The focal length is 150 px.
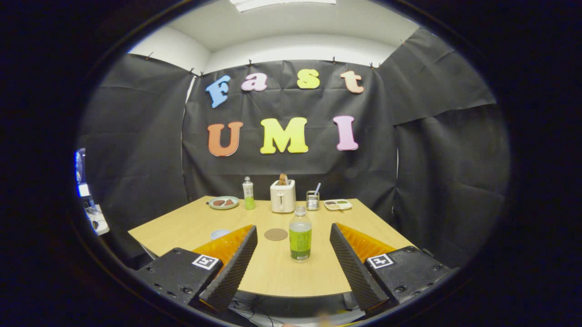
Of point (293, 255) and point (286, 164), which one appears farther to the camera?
point (286, 164)

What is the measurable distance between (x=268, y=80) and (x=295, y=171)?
2.931 ft

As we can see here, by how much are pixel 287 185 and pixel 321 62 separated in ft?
4.19

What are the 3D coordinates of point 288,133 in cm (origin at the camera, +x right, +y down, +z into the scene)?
(-4.7, -26.8, 102.2)

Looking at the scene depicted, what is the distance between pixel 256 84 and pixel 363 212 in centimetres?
129.3

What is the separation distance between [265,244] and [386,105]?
1.39 metres

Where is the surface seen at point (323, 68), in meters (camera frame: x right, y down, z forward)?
(0.255, -1.008, 1.008)

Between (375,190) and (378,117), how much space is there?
2.213 feet

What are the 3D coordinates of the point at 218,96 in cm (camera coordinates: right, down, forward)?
(-65.8, -69.0, 99.9)

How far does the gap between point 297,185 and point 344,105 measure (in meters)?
0.80

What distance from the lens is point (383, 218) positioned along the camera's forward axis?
39.23 inches

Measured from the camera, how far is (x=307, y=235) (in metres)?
0.33

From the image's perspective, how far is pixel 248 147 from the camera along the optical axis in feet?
3.33

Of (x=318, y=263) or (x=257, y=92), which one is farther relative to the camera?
(x=257, y=92)

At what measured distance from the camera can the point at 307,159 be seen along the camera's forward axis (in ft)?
3.34

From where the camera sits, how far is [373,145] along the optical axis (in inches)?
39.69

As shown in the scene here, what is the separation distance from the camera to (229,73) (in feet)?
3.27

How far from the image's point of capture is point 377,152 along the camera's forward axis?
1003mm

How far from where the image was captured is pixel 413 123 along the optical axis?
2.436 ft

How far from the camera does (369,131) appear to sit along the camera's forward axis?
39.74 inches
